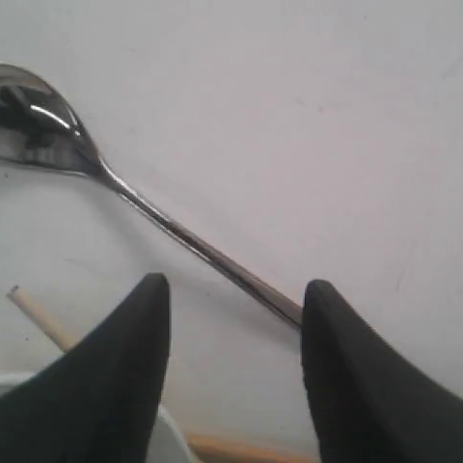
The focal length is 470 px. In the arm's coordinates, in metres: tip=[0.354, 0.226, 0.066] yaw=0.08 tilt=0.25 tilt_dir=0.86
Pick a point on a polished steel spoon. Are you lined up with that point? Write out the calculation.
Polished steel spoon: at (1, 110)
Going straight down, the gripper lands at: (210, 265)
Error right in the picture: about -0.068 m
Error up in the picture: about 0.056 m
Picture right, in the arm's axes = (cos(yaw), sin(yaw)) = (cos(0.08), sin(0.08)) = (0.997, 0.080)
Picture up, in the arm's axes = (-sin(yaw), cos(yaw)) = (-0.080, 0.997)
Move = error right * picture right + error up * picture up = -0.068 * (0.997, 0.080) + 0.056 * (-0.080, 0.997) = (-0.072, 0.050) m
New position = tip + move = (0.354, 0.226) + (-0.072, 0.050) = (0.282, 0.276) m
Distance to move = sqrt((-0.072)^2 + 0.050^2) = 0.088 m
Lined up (within 0.02 m)? 0.088 >= 0.02, so no
